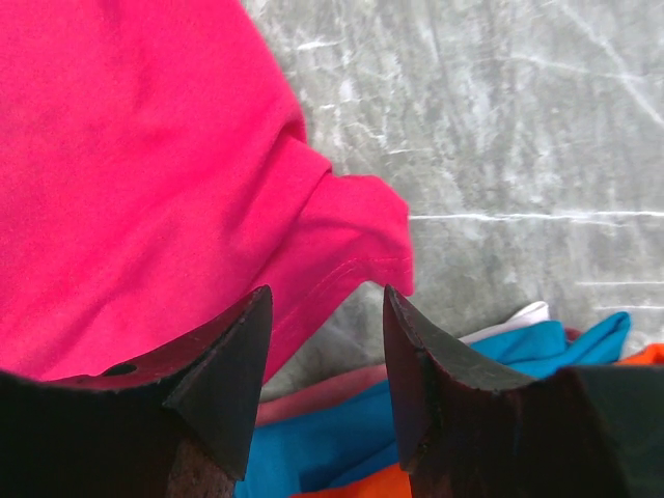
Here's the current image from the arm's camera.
The distance between the lens and point x=175, y=316 is 160 millimetres.
Point x=367, y=118 is at a depth of 181 millimetres.
Measured from the camera, point x=424, y=311 is 221 millimetres away.
As the crow flies, point x=371, y=322 to point x=205, y=60 is 143 millimetres.
The distance separating point x=24, y=240 and point x=175, y=316 is roughly 65 millimetres.
Of point x=205, y=60 and point x=600, y=50, the one with the larger depth is point x=600, y=50.
Relative to the camera, point x=371, y=322 sits at a depth of 215 millimetres.
Straight-line distance, point x=367, y=118 to point x=424, y=311: 106 millimetres.
